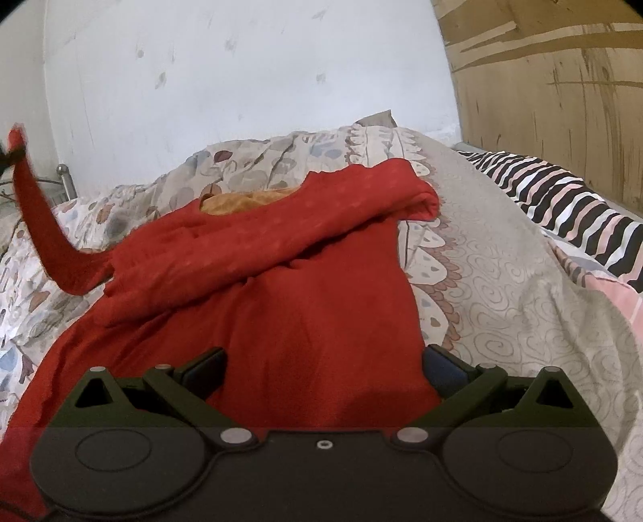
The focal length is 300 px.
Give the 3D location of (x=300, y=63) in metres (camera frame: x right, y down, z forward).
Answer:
(-0.116, -0.976, 1.120)

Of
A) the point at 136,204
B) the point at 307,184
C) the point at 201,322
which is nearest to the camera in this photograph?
the point at 201,322

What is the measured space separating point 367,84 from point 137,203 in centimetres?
112.0

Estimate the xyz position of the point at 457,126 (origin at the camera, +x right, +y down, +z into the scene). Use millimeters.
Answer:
(629, -719, 1213)

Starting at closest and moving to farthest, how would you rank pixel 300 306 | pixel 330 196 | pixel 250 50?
pixel 300 306, pixel 330 196, pixel 250 50

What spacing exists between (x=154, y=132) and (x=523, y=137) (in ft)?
5.458

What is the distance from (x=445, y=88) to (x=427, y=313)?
1408 mm

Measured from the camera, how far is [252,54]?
109.4cm

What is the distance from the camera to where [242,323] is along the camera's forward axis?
0.584 feet

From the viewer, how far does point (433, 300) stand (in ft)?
0.569

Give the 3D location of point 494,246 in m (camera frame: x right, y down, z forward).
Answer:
(0.141, -0.025, 0.223)

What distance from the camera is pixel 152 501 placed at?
1.25 inches

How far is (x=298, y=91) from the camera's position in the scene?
119.0 cm

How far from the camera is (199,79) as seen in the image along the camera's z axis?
3.761ft

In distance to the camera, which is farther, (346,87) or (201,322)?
(346,87)

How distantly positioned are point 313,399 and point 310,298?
7.3 cm

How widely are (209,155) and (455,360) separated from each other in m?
0.661

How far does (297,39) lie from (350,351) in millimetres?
1464

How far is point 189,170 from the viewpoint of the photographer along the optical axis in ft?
1.873

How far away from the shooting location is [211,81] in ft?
3.796

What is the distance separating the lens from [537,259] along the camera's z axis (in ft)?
0.673

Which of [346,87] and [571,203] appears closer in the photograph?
[571,203]
